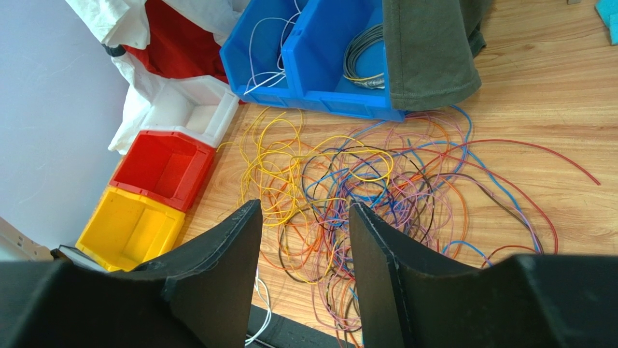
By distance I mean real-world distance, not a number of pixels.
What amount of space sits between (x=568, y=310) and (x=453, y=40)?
1.007 feet

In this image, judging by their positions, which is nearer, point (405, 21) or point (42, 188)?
point (405, 21)

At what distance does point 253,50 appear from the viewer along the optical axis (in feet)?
1.797

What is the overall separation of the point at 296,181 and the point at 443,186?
20.2 centimetres

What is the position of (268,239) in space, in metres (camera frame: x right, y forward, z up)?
(-0.051, 0.438, -0.094)

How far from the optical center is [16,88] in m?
0.668

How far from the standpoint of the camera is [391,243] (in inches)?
3.59

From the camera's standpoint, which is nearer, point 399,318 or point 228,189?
point 399,318

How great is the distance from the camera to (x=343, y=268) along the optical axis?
1.187 feet

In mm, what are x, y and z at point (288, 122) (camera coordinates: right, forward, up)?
(-27, 520, 85)

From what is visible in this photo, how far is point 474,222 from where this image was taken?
0.314 meters

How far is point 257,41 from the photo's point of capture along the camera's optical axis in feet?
1.818

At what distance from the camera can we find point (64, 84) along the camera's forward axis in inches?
28.89

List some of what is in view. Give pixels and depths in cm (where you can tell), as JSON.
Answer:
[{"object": "blue bin", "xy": [319, 97], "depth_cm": 42.8}, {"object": "cables", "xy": [377, 189]}]

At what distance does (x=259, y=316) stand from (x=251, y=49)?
16.89 inches

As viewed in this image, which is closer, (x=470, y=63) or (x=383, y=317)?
(x=383, y=317)

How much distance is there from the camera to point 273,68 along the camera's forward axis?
587mm

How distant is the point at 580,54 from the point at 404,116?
190 millimetres
